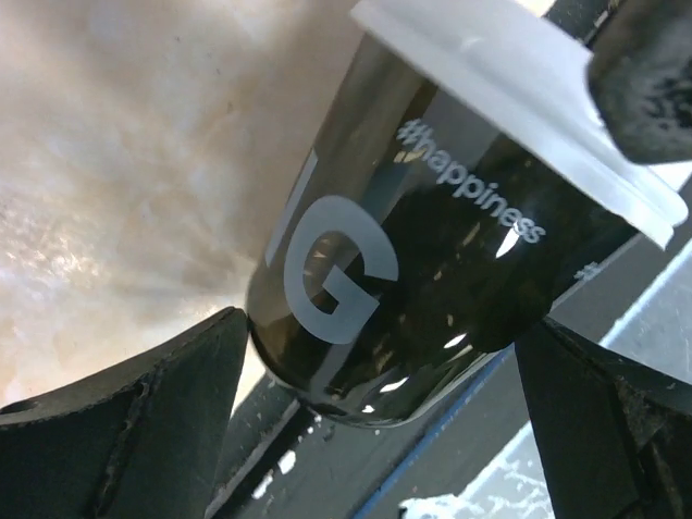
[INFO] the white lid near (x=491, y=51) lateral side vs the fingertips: right
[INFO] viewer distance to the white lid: 7.7 cm
